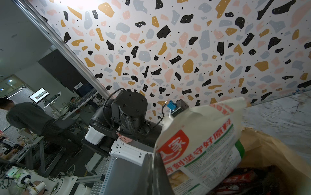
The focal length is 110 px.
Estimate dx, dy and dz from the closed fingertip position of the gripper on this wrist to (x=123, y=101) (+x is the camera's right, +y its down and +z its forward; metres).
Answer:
(-0.060, -0.042, 0.121)

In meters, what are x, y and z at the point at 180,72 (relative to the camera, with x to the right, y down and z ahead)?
(0.138, -0.118, 0.556)

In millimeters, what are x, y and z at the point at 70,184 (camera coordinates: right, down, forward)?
(-568, 567, 752)

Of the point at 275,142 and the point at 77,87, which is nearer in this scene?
the point at 275,142

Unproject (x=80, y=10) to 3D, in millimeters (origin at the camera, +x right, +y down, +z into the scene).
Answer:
(-298, -329, 444)

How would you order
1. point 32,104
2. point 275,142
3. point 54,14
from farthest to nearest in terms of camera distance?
point 32,104, point 54,14, point 275,142

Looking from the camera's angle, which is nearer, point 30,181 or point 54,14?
point 54,14

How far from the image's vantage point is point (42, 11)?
451mm

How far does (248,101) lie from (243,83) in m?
0.118

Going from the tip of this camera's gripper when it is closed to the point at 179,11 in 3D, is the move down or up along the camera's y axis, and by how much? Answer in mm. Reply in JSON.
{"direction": "up", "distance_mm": 358}

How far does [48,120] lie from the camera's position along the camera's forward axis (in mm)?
2082

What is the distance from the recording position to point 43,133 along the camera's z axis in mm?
2028

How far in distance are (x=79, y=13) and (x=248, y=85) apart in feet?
2.772

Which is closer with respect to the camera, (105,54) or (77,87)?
(105,54)

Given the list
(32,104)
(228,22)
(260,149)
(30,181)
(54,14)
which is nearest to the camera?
(260,149)

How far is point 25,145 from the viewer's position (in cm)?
223.5

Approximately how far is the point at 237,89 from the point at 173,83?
0.335 meters

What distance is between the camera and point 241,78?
536 mm

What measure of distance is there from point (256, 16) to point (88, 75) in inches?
30.49

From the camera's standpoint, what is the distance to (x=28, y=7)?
0.433 m

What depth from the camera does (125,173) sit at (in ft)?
2.115

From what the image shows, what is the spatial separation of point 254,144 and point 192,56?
1.258 ft

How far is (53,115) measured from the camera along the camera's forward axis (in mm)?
2574

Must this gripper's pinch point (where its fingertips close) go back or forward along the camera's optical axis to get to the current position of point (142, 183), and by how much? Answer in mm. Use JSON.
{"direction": "back", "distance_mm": 33}

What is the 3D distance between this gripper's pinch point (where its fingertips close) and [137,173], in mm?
627

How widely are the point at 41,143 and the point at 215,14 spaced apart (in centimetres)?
327.1

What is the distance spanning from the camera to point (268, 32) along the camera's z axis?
0.421 meters
